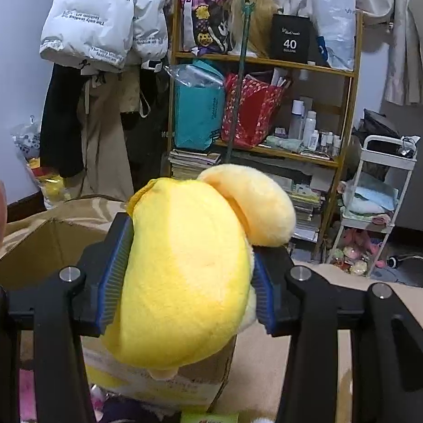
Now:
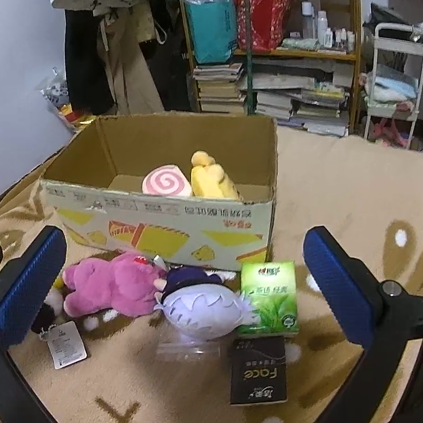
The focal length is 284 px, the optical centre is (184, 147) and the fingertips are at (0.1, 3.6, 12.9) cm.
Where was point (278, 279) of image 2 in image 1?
out of view
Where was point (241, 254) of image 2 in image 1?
[182, 404]
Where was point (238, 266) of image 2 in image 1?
[177, 408]
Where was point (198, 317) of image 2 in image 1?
out of view
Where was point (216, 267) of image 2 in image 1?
[155, 404]
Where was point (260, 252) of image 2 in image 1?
[203, 406]
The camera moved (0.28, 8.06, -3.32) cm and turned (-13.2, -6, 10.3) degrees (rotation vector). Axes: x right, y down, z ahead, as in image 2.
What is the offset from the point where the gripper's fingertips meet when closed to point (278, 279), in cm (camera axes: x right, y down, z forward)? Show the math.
In image 1: out of view, so can't triangulate
Depth by eye ≈ 23.2 cm
Right of the camera ≈ 8.7 cm
Down from the camera ≈ 12.2 cm
From the fingertips = (right, down, depth) − fingertips = (8.7, 12.2, 23.2) − (0.1, 3.6, 12.9) = (8.6, 8.6, 10.3) cm
Between the fingers? no
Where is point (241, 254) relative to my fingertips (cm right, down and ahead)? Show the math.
In image 1: (182, 404)
Lens distortion: too large to triangulate
Depth by eye ≈ 26.1 cm
Right of the camera ≈ 5.6 cm
Down from the camera ≈ 10.5 cm
From the fingertips = (right, down, depth) − fingertips = (5.6, 10.5, 26.1) − (0.1, 3.6, 12.9) = (5.5, 6.9, 13.2) cm
Between the fingers? no
